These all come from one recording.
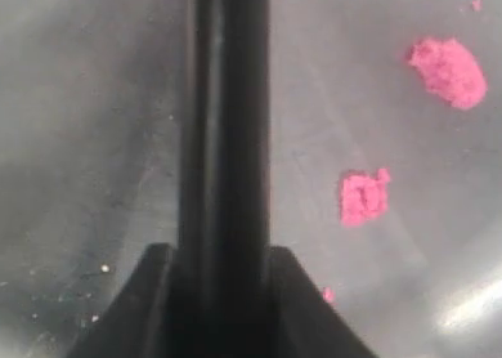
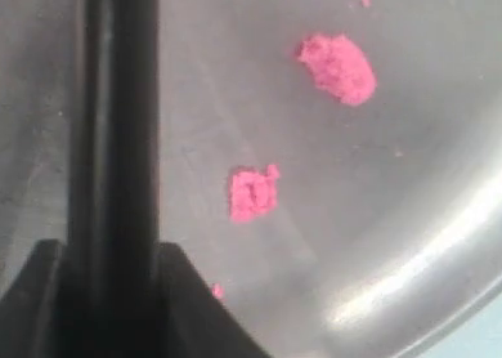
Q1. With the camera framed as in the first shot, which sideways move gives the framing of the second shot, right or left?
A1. Right.

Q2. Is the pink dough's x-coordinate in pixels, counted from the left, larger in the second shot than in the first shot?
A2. No.

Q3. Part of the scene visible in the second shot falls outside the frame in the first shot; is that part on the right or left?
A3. Right.

